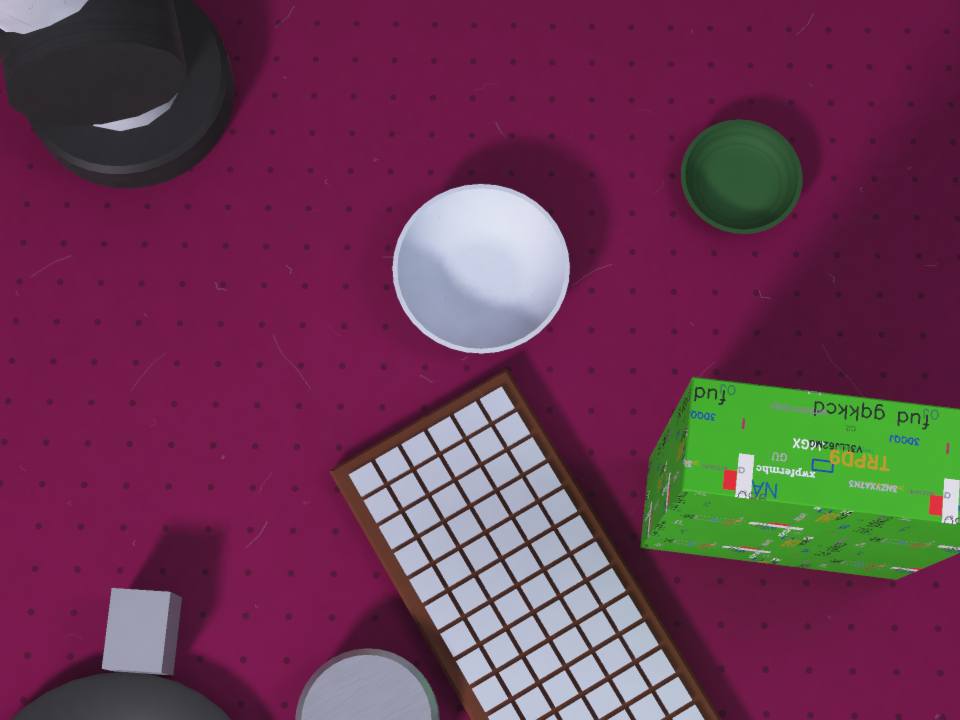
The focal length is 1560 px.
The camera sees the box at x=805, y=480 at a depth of 75.8 centimeters.
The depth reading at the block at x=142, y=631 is 93.0 centimeters.
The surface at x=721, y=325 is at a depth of 101.0 centimeters.
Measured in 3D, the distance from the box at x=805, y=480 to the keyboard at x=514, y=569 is 25.1 centimeters.
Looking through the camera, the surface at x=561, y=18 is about 106.4 centimeters away.
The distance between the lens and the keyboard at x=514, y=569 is 95.6 centimeters.
